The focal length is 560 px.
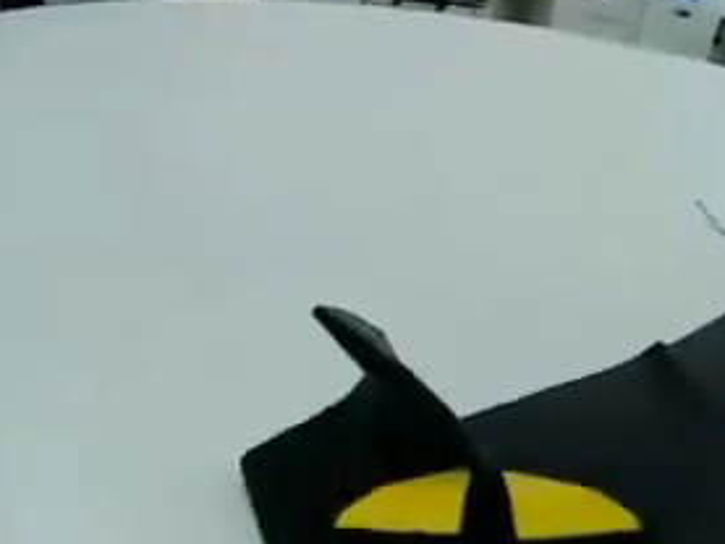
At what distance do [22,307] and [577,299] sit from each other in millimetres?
311

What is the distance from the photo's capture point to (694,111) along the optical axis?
1.947 ft

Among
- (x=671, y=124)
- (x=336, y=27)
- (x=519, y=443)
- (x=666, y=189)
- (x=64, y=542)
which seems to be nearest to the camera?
(x=64, y=542)

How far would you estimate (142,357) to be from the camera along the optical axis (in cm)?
24.5

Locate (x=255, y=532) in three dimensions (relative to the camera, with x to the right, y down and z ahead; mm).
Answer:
(-43, 94, 183)

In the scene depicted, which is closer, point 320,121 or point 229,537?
point 229,537

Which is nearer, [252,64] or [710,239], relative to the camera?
[710,239]

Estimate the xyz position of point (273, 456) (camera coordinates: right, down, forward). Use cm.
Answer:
(-3.6, 7.0, 20.3)

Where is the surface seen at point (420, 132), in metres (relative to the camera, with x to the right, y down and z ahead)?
(0.046, -0.117, 0.451)

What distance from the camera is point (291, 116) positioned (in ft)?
1.51

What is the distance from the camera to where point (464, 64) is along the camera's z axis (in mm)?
619

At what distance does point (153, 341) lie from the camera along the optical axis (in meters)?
0.25

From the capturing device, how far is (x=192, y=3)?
0.81 meters

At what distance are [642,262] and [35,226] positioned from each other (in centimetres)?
40.0

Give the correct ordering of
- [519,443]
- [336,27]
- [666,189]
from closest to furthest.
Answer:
[519,443], [666,189], [336,27]

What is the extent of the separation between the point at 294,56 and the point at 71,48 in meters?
0.32

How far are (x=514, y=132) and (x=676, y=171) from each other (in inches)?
6.19

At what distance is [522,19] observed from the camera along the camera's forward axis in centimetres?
240.8

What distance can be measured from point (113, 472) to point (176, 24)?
2.220ft

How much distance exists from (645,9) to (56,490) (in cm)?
251.3

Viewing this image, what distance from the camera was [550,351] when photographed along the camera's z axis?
0.26 metres

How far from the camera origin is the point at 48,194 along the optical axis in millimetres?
346

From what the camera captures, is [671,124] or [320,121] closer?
[320,121]
